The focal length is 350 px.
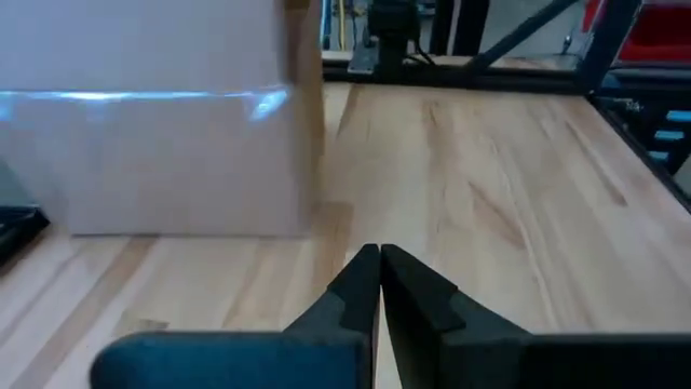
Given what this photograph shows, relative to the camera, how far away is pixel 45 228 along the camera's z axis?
379 millimetres

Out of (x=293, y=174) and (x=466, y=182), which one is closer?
(x=293, y=174)

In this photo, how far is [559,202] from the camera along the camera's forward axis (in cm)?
41.3

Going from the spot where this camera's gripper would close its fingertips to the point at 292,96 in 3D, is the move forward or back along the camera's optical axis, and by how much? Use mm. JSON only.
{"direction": "forward", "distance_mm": 144}

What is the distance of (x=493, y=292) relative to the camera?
0.319 metres

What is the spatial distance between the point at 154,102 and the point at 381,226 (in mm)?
241

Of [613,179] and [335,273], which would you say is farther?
[613,179]

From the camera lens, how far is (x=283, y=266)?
34.0 cm

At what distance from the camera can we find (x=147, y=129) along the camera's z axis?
0.272 m

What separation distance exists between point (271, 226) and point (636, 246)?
1.229 ft

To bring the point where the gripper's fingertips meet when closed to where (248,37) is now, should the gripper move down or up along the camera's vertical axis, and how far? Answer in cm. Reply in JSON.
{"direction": "up", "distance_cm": 12.3}

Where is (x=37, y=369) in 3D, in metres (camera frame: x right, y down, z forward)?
(-0.239, 0.131, 0.266)

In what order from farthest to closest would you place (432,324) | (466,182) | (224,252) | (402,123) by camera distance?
1. (402,123)
2. (466,182)
3. (224,252)
4. (432,324)

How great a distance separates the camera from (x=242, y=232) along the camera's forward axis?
1.131ft

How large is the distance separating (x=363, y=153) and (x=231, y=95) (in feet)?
0.861

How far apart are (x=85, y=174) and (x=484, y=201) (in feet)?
1.347

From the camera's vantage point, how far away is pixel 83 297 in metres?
0.313

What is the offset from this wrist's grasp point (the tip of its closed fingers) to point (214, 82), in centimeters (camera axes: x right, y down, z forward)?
(-10.4, -10.0, 13.4)

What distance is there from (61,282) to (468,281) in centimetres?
38.3

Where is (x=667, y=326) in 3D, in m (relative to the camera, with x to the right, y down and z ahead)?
(0.270, 0.109, 0.292)

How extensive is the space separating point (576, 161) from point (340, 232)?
348 millimetres

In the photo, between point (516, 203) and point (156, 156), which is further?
point (516, 203)

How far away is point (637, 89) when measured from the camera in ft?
1.972

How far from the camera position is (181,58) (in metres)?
0.233

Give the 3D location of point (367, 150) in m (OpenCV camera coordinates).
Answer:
(0.027, -0.067, 0.495)

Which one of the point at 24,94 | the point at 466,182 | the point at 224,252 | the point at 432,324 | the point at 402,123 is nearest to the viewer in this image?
the point at 432,324

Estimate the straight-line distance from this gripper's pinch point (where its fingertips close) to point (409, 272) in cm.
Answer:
2.7
